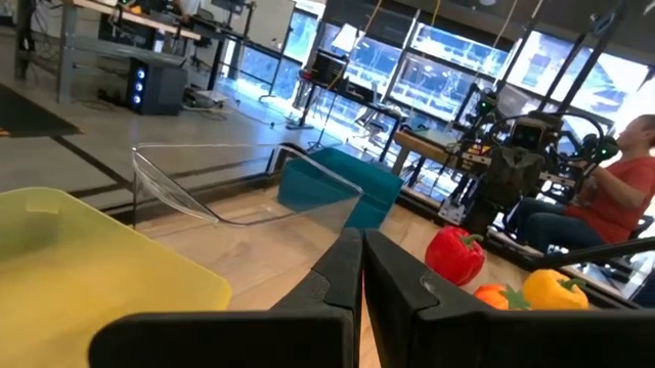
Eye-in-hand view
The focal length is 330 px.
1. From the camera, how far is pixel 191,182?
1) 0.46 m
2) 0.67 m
1) 0.46 m
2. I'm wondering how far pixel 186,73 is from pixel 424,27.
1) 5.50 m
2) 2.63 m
2) 2.63 m
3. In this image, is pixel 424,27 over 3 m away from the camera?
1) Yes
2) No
1) Yes
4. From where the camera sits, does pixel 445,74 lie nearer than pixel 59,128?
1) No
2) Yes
1) No
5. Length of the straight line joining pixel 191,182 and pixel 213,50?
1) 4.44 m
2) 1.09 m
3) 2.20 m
1) 4.44 m
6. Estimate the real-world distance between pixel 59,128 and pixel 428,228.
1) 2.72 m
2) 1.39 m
1) 2.72 m
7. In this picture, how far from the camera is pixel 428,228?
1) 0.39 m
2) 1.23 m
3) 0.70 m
3) 0.70 m
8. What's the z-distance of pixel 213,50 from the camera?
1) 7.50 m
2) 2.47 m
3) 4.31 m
3) 4.31 m
